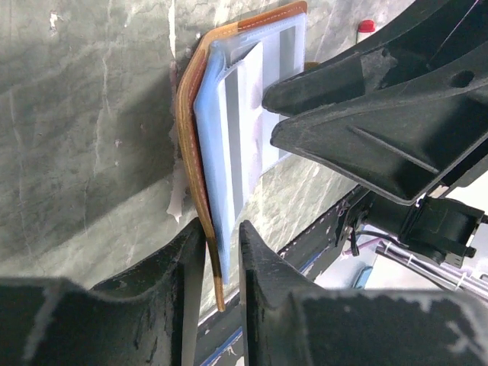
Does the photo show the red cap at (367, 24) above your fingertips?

Yes

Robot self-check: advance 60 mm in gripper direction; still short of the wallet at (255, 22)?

Yes

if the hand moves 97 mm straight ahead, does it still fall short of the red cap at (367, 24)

Yes

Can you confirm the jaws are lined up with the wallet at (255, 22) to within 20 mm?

No

